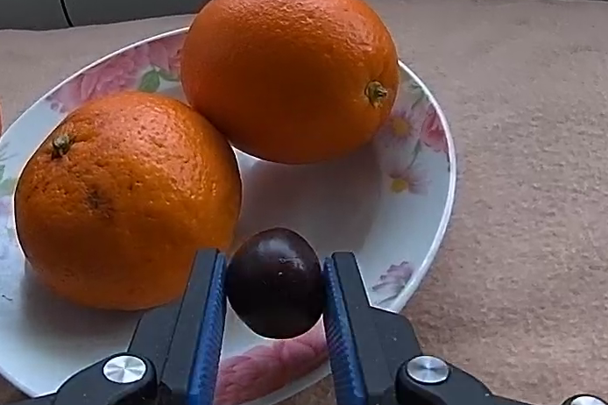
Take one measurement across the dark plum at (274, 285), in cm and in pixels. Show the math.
Actual size ≈ 2.4 cm
Edges: (264, 231), (285, 338)
Size in the image = sqrt((285 - 264)^2 + (338 - 231)^2) = 109 px
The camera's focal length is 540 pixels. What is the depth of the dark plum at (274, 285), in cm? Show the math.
Distance = focal length * actual size / size in the image = 540 * 2.4 / 109 = 11.9 cm
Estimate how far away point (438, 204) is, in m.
0.147
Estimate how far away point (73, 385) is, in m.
0.072
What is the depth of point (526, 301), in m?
0.149
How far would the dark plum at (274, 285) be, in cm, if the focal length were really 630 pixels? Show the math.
Distance = focal length * actual size / size in the image = 630 * 2.4 / 109 = 13.9 cm
